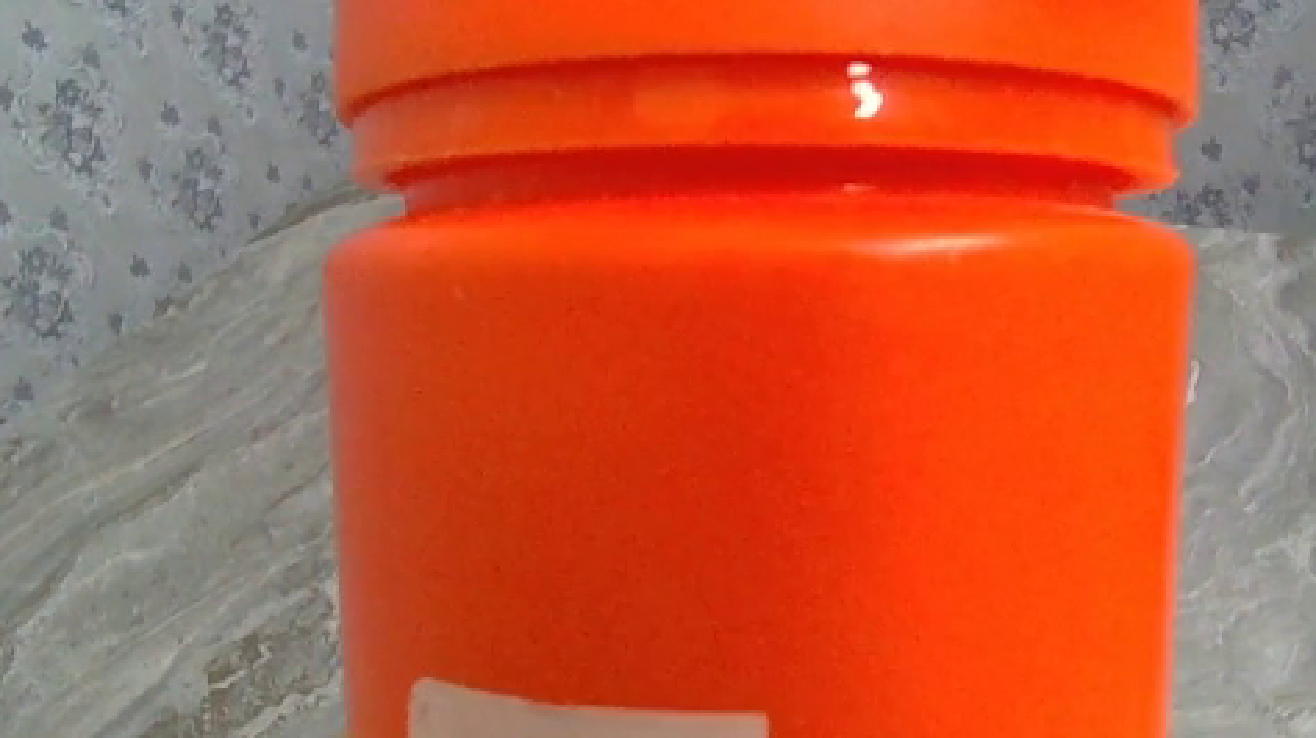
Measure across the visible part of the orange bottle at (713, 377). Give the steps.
True size ≈ 4.4 cm
Opposite edges: (331, 377), (1186, 377)
Apparent size = 1186 − 331 = 855 px
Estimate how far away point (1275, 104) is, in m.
0.606
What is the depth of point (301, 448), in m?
0.487
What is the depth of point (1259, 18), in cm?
58.5
